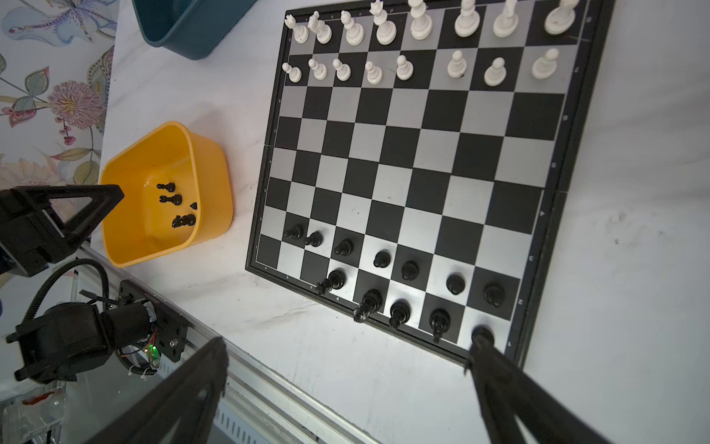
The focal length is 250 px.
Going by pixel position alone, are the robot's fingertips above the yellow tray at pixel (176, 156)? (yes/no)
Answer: No
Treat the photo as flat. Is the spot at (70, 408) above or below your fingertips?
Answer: Below
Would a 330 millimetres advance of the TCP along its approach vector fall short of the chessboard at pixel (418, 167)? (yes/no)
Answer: No
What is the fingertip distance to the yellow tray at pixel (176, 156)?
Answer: 0.45 metres
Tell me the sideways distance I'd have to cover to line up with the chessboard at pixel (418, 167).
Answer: Right: 0.07 metres
